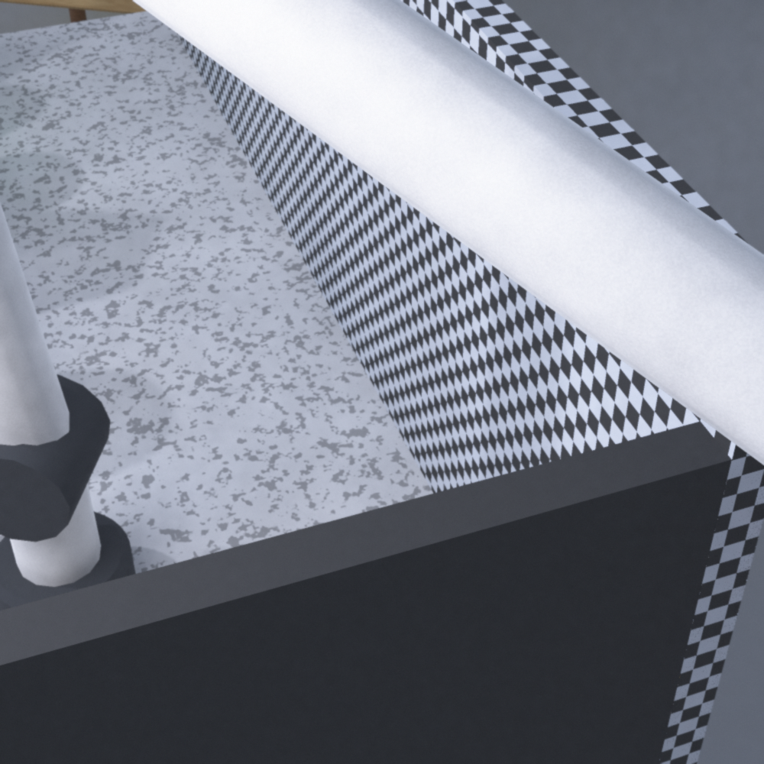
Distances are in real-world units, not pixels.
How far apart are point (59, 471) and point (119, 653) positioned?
0.243m

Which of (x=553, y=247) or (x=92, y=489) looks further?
(x=92, y=489)

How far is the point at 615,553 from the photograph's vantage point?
0.445m

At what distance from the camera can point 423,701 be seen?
1.507 ft

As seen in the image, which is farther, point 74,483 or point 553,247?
point 74,483

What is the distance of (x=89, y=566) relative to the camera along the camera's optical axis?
0.681m

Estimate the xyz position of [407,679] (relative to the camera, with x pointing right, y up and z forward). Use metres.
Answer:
(0.009, -0.101, 0.448)

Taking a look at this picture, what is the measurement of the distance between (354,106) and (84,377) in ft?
1.785

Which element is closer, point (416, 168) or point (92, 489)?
point (416, 168)

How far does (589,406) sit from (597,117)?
0.381 ft

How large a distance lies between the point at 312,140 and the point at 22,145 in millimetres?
338

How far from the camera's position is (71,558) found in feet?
2.192

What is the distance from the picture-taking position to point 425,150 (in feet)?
1.124

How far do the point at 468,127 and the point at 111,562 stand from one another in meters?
0.418

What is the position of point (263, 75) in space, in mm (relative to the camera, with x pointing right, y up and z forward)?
(-32, 84, 360)

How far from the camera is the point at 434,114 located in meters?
0.341

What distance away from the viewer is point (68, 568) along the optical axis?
67.1cm

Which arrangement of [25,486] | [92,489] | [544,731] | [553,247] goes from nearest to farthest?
[553,247] < [544,731] < [25,486] < [92,489]

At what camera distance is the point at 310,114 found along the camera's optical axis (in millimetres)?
359

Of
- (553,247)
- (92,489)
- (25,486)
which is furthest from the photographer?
(92,489)

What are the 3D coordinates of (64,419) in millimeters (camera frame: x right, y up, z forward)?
(-151, -18, 626)

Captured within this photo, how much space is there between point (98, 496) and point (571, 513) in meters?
0.419

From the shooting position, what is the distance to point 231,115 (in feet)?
3.536
